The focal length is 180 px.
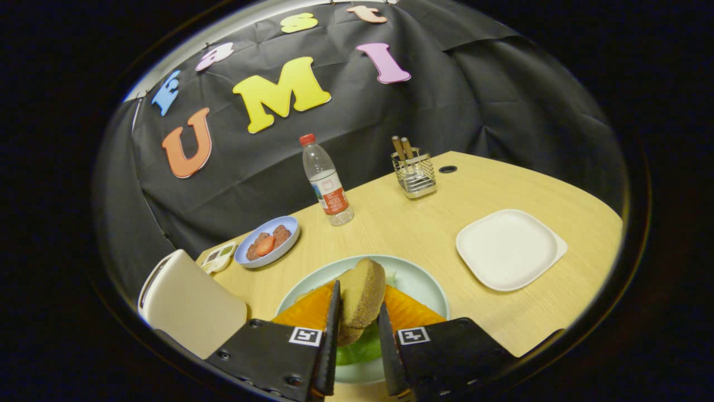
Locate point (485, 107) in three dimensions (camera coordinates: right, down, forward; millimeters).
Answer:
(605, -545, 584)

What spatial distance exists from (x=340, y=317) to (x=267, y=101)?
0.80 m

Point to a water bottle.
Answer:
(327, 181)

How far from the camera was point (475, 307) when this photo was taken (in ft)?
0.43

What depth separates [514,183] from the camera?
1.059 ft

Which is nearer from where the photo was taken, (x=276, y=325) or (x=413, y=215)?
(x=276, y=325)

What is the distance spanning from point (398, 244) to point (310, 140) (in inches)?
11.43

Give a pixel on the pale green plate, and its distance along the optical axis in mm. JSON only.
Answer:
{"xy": [423, 282], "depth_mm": 181}

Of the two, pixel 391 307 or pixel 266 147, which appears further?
pixel 266 147

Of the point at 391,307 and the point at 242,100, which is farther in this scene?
the point at 242,100

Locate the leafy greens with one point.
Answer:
[362,348]

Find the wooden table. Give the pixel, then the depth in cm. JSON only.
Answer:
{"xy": [447, 218], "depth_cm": 31.7}

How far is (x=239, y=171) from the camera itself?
1.948 ft

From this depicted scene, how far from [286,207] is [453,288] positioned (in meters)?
0.69

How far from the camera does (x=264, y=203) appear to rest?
26.36 inches

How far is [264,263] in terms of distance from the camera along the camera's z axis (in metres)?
0.33

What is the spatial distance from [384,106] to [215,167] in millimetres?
775

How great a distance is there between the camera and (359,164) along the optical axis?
719 mm

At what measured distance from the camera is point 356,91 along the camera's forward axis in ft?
1.94

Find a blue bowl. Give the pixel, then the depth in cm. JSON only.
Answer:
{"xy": [268, 240], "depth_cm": 40.1}

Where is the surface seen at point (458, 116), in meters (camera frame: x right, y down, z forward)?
(0.466, -0.487, 0.670)

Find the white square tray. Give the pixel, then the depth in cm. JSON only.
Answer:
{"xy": [508, 248], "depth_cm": 17.5}

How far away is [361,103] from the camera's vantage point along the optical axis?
2.026 ft
